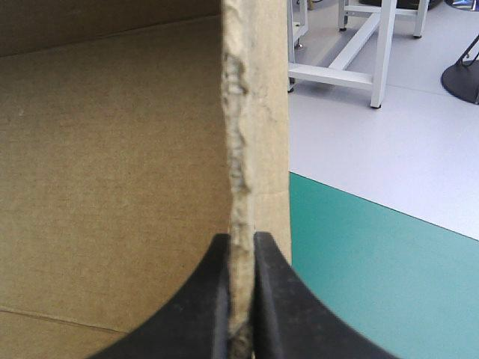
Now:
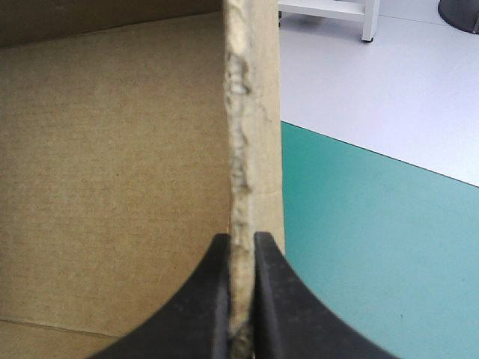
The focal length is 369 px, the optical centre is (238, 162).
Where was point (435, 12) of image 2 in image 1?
[439, 83]
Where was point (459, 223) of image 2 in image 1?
[463, 273]
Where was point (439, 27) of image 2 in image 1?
[443, 97]
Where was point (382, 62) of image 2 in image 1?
[389, 127]
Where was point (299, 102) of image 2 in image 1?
[311, 160]
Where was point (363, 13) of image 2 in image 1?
[371, 82]
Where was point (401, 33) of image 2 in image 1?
[407, 101]
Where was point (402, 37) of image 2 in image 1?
[408, 104]
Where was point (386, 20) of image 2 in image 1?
[393, 89]
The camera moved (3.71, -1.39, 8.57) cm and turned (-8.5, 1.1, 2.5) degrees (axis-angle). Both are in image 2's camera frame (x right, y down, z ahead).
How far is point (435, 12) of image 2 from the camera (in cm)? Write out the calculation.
Match in image 1: (439, 83)
Lens distortion: small
With the camera's turn undone = (439, 83) rotated by (8.5, -1.1, -2.5) degrees = (434, 16)
Disparity in y = 16 - 12 = 4 px, too small to triangulate
Depth by eye ≈ 210.0 cm
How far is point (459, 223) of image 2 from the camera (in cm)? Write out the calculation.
Match in image 1: (463, 273)
Lens distortion: small
With the camera's turn undone = (463, 273) rotated by (8.5, -1.1, -2.5) degrees = (450, 205)
Disparity in y = 205 - 223 = -18 px
Pixels from centre = 205 - 162 = 43 px
Depth = (focal length * move down - pixels from centre * move ahead) / disparity = (369 * (-1.39) - 43 * 8.57) / (-18) = (-512.91 - 368.51) / (-18) = -881.42 / (-18) = 49.0 cm
